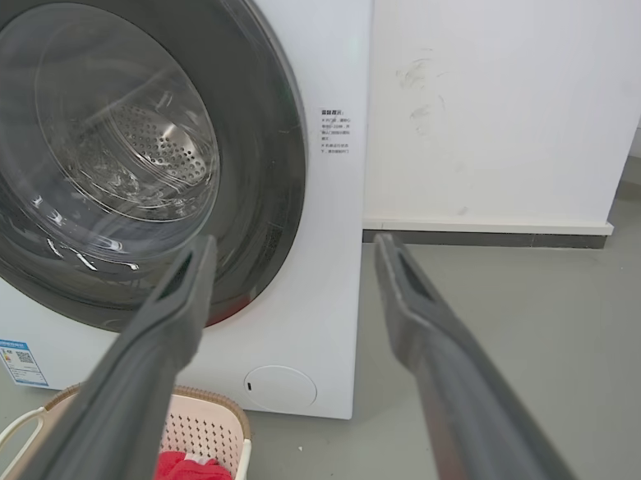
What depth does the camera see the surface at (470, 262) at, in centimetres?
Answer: 110.5 centimetres.
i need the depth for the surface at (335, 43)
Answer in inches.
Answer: 15.1 inches.
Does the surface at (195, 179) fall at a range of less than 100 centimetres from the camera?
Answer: Yep.
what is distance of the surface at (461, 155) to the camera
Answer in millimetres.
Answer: 1044 millimetres.
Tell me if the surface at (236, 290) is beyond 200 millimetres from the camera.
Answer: Yep.
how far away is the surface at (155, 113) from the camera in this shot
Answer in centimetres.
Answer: 48.7 centimetres.
